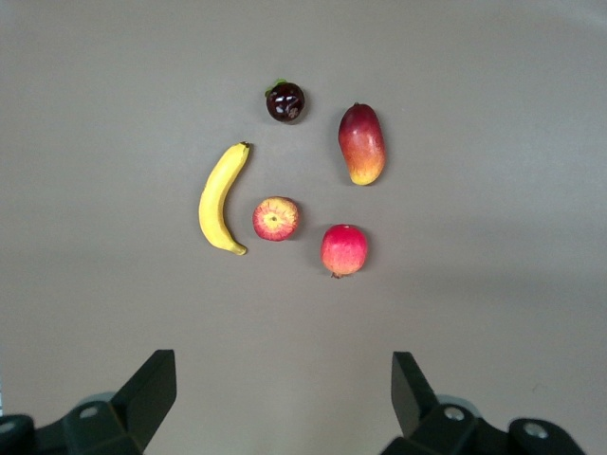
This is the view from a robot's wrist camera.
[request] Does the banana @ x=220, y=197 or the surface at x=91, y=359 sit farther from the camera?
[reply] surface at x=91, y=359
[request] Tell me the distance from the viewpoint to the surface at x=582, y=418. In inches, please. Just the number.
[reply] 24.1
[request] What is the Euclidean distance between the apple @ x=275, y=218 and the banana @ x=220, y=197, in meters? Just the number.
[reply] 0.110
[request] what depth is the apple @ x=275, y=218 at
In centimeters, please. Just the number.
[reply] 57.5
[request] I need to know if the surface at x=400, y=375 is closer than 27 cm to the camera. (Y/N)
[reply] Y.
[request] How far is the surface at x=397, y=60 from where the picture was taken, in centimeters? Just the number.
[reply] 57.7
